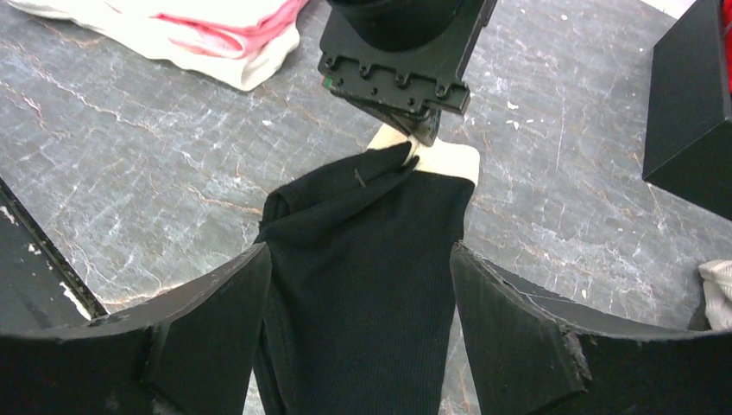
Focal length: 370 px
(1) How far apart are the jaw tips and the black garment at <362, 224>?
Solution: 10.5 cm.
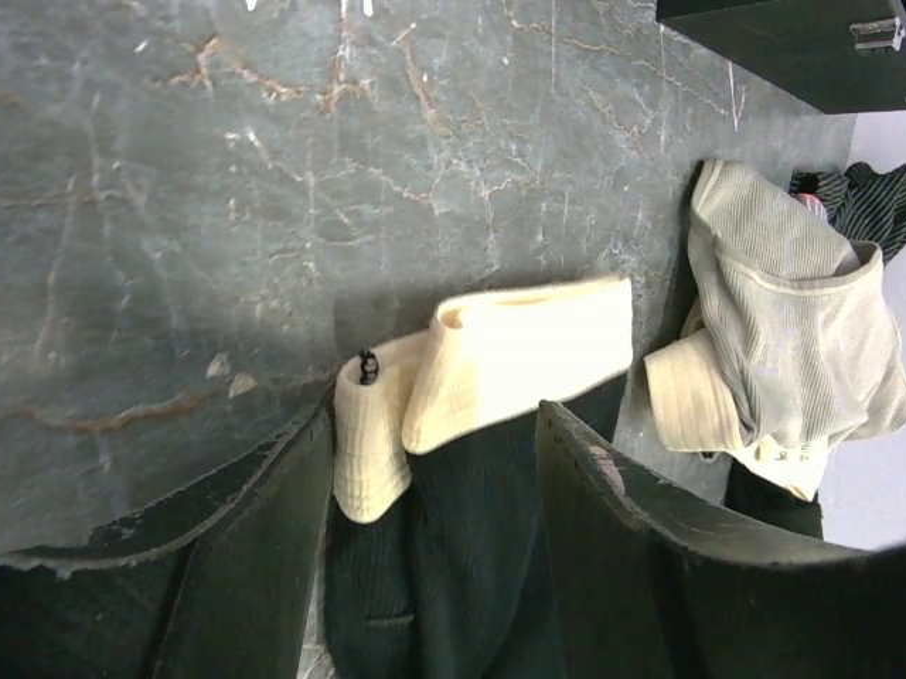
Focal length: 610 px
(2) How far apart are the jaw tips and the black garment at <438, 593>?
Solution: 6.7 cm.
